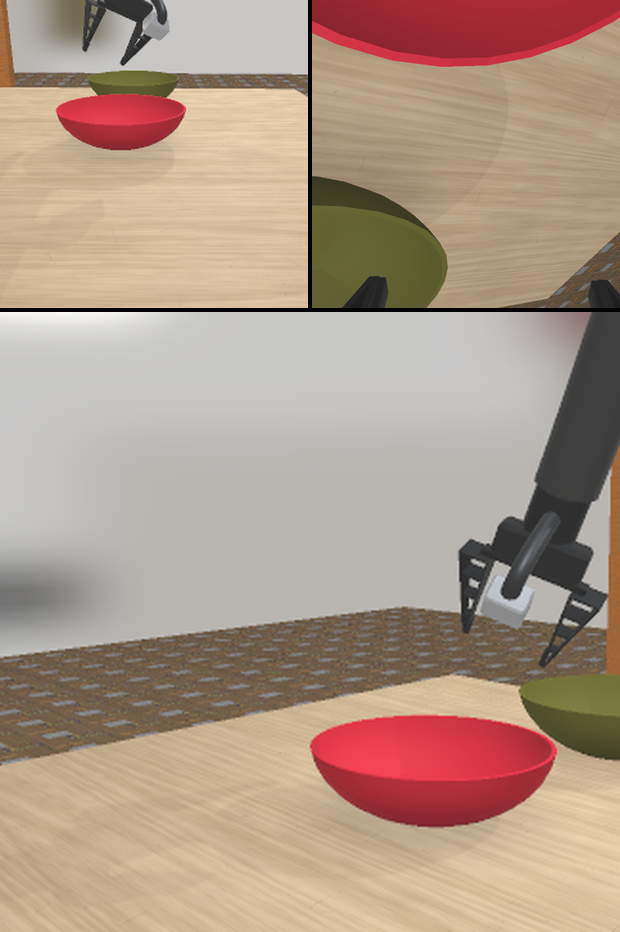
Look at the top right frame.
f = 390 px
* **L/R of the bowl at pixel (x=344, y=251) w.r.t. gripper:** left
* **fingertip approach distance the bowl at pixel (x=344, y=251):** 9.4cm
